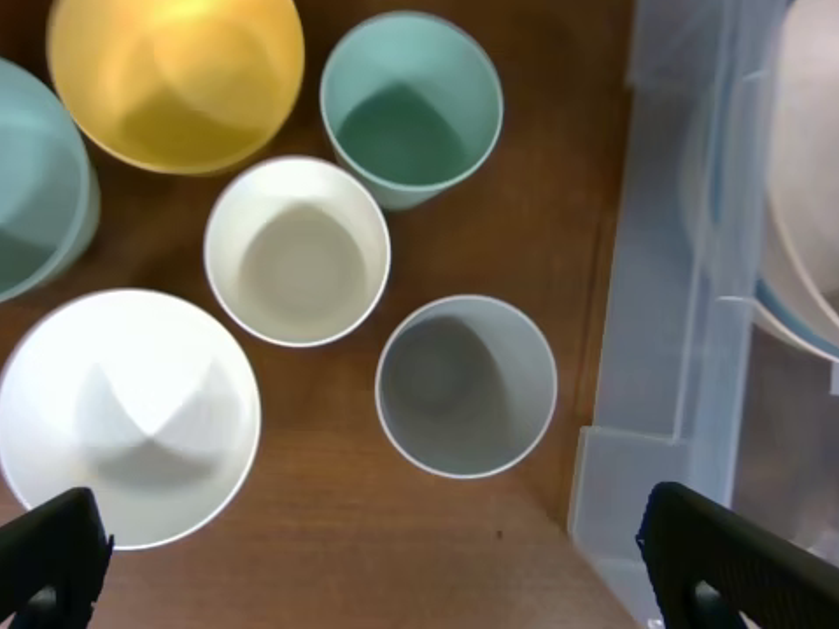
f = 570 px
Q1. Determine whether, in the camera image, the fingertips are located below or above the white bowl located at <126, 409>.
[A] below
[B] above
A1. [A]

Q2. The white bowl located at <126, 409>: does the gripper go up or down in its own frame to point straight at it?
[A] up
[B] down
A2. [B]

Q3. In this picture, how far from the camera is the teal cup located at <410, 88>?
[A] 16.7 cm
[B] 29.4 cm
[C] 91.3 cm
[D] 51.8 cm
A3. [B]

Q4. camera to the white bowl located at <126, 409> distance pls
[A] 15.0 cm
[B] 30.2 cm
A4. [B]

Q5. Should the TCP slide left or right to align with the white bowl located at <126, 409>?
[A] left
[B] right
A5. [A]

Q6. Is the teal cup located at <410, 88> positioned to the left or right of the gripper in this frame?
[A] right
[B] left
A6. [A]

